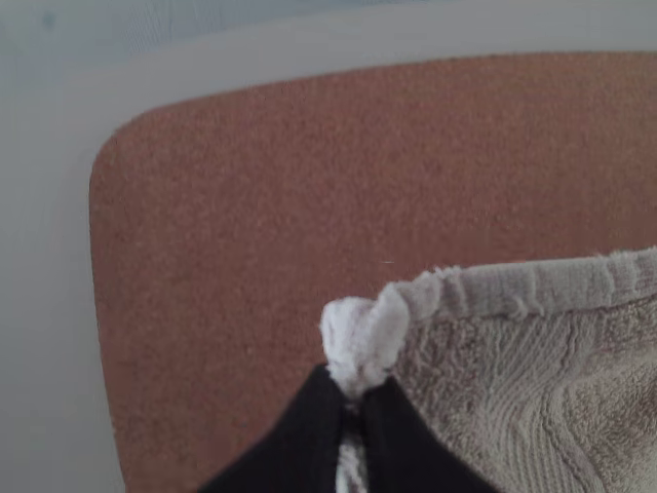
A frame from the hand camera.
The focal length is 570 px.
front-most of the point at [614, 27], the point at [58, 375] = the point at [58, 375]
the point at [416, 138] depth estimate = 25.6 centimeters
the point at [153, 42] distance from the point at [256, 101] = 7.9 centimeters
camera range to the point at [175, 467] = 20.5 centimeters
the point at [515, 227] camera depth = 24.3 centimeters
depth of the point at [153, 42] = 27.5 centimeters
